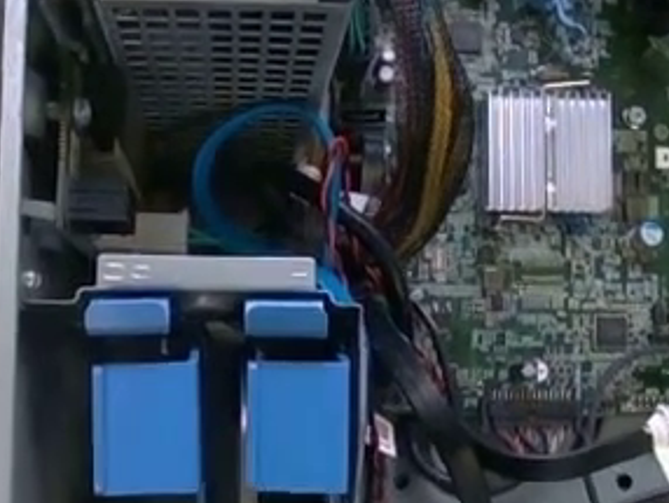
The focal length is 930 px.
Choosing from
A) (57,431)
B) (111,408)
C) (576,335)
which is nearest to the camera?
(111,408)

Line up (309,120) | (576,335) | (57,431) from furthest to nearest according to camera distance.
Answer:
(576,335), (309,120), (57,431)

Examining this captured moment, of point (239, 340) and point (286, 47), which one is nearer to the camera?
point (239, 340)

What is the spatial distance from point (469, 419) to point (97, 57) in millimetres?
181

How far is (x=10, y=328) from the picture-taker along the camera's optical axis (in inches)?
6.71

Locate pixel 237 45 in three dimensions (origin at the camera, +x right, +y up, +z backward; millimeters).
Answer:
(-22, 45, -210)

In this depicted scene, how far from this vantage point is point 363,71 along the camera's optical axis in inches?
13.04

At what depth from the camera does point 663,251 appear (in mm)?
341

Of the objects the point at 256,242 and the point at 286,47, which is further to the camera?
the point at 256,242

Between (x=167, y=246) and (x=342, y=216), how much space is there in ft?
0.154

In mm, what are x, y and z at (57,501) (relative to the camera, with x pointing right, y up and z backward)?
(-66, -59, -211)

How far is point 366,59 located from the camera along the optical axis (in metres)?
0.324

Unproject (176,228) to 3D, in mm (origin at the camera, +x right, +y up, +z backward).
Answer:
(-42, 6, -241)

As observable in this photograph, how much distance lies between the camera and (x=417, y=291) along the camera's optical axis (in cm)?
32.7

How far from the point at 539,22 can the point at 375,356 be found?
0.555 feet

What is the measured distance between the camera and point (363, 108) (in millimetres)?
329

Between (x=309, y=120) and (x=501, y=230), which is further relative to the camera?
(x=501, y=230)

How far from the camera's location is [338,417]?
0.184 m

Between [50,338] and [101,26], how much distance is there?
0.067 m

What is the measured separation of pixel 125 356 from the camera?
183 mm

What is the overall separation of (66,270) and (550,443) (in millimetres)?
191

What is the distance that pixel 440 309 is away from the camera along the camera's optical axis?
0.327 m

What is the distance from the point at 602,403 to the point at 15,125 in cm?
23.3
